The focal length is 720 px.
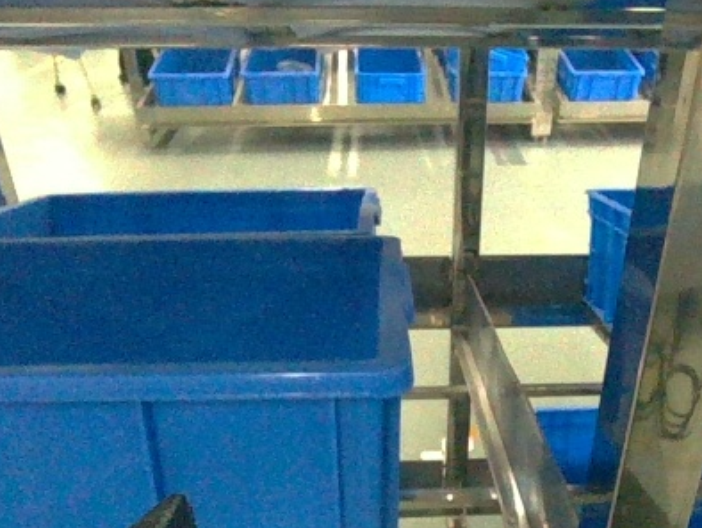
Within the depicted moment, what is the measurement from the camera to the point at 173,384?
36.4 cm

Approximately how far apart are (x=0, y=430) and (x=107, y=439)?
55mm

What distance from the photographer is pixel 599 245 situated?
1.011m

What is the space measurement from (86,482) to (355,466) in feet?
0.491

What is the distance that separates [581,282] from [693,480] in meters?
0.813

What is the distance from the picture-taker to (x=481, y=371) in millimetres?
847

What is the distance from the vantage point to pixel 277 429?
15.25 inches

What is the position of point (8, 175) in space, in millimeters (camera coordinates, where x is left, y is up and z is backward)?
(470, 118, -1072)

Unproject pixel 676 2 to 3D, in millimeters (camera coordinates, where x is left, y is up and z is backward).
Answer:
(-108, 87, -239)

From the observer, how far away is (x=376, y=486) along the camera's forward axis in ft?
1.324

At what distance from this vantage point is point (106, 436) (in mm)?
395

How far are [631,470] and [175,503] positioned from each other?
0.243 meters

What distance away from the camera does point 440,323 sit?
1.048 meters

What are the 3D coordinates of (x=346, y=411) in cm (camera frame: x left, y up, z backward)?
(0.2, -7.9, -38.3)

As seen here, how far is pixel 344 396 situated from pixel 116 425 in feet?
0.408

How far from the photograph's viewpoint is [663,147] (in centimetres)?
25.2

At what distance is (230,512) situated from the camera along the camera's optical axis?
1.350 ft
